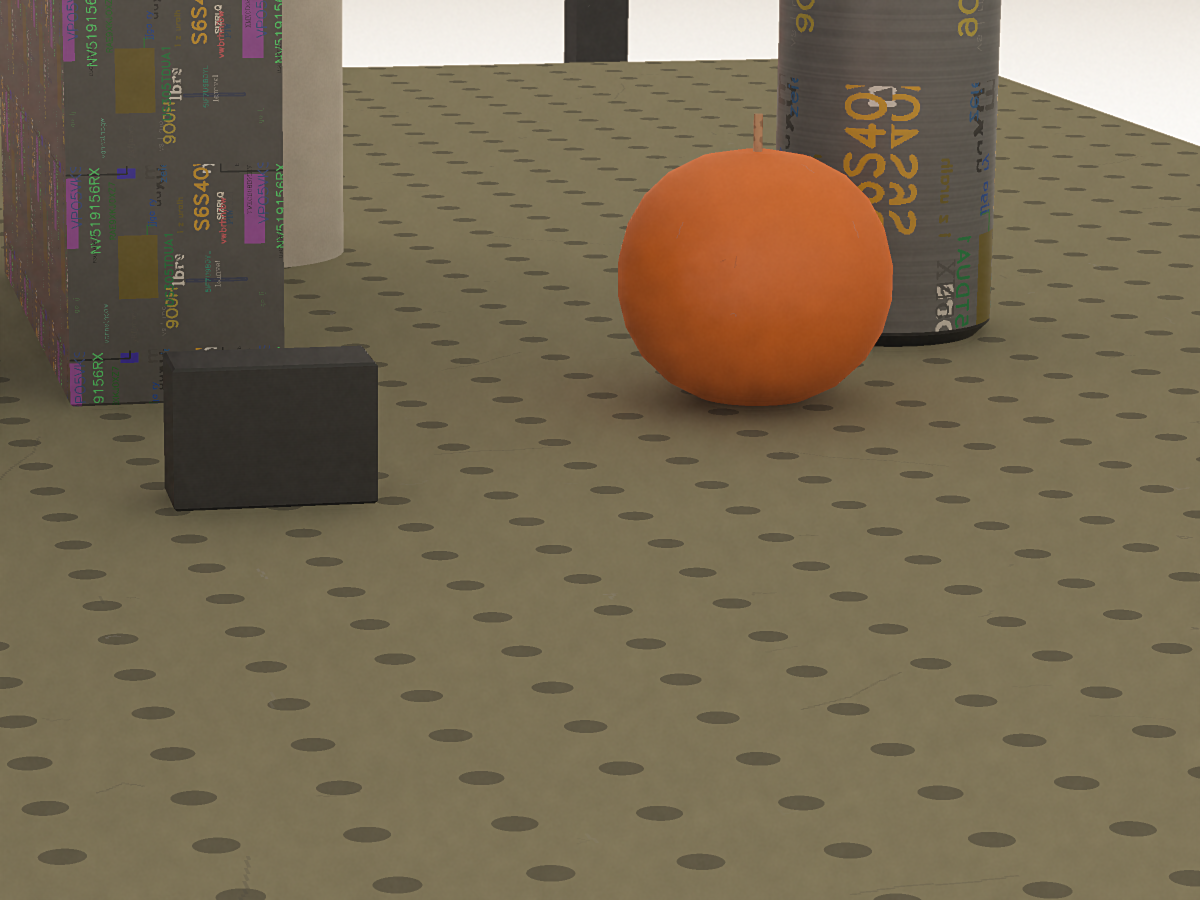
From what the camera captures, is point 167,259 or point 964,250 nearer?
point 167,259

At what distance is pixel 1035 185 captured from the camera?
139.6 centimetres

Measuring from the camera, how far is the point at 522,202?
134.2cm

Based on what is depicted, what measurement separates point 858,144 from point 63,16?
9.53 inches

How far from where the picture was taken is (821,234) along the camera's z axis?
3.184 feet

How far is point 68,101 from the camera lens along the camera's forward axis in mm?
974

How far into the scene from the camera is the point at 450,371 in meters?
1.045

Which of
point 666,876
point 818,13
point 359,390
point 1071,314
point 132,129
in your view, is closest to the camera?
point 666,876

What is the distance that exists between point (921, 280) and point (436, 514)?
0.249m

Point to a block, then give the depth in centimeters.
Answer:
[270, 427], 88.0 centimeters

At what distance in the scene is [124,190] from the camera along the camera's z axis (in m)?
0.983

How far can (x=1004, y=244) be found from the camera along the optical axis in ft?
4.152

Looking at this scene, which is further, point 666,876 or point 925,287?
point 925,287

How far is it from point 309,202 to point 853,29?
22.5 cm

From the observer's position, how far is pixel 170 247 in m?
0.989

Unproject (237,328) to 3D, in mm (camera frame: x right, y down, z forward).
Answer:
(-99, -33, 999)

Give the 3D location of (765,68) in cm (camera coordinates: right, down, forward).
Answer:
(7.9, -18.1, 174.1)

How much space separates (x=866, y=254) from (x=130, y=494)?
213mm
